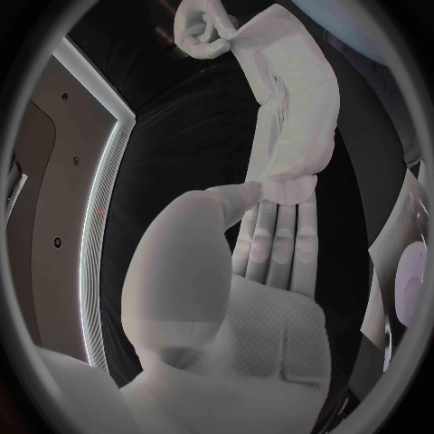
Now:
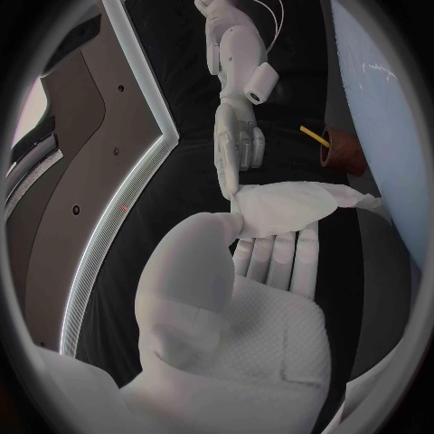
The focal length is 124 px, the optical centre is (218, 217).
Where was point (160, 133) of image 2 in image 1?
[115, 120]
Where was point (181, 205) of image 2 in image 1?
[155, 175]
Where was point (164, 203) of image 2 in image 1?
[138, 183]
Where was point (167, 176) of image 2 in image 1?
[134, 157]
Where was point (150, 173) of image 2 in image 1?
[116, 164]
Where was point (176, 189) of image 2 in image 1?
[146, 163]
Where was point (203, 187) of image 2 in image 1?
[172, 147]
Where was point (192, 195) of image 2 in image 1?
[163, 160]
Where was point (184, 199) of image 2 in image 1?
[157, 167]
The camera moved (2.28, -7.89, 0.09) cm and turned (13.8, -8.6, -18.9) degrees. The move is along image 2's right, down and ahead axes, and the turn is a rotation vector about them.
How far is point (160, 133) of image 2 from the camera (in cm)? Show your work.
Match in image 1: (115, 120)
Lens distortion: too large to triangulate
Depth by eye ≈ 124.3 cm
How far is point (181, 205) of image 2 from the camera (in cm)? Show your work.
Match in image 1: (155, 175)
Lens distortion: too large to triangulate
Depth by eye ≈ 88.7 cm
